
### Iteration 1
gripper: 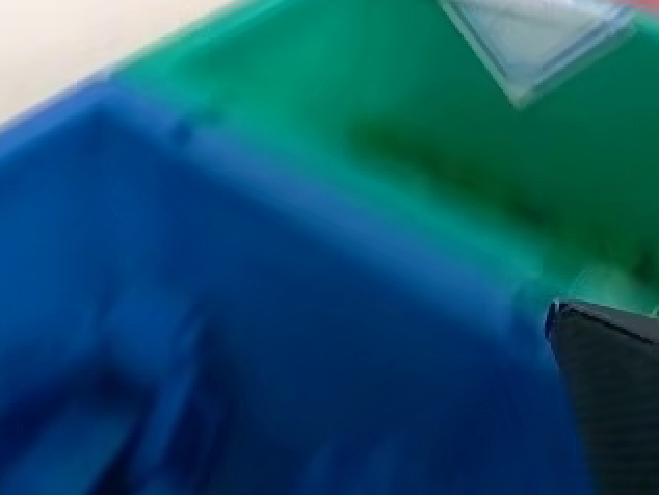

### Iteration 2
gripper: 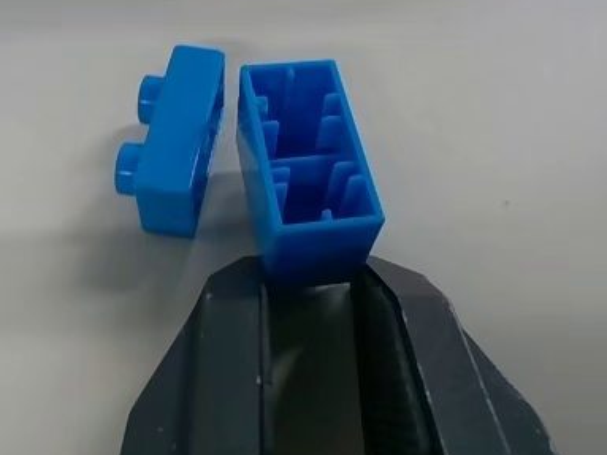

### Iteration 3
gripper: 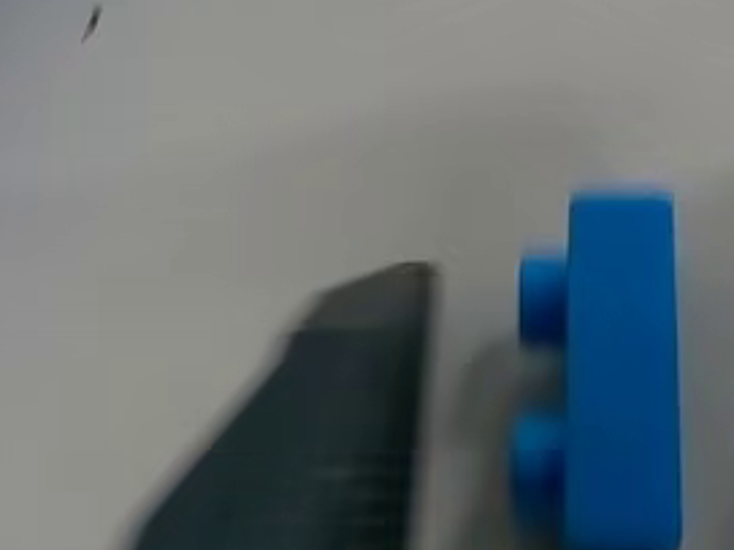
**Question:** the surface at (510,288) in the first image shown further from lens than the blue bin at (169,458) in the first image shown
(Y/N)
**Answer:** N

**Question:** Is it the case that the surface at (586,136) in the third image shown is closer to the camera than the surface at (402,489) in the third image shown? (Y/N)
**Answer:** N

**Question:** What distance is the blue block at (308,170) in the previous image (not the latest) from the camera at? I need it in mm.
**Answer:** Roughly 99 mm from the viewpoint.

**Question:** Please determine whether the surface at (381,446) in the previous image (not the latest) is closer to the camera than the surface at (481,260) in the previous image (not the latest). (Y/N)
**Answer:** Y

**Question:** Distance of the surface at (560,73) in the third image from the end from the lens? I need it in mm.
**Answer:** It's roughly 253 mm from the lens.

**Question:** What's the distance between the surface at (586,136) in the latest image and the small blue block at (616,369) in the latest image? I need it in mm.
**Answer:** The distance is about 32 mm.

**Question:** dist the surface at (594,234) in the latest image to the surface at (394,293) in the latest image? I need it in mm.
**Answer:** The distance is about 19 mm.

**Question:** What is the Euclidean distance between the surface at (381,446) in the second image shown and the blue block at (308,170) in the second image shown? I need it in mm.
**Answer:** About 43 mm apart.

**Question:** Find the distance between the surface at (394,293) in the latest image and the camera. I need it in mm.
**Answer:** I'd estimate 100 mm.

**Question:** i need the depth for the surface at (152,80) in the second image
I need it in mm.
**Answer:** Somewhere near 112 mm.

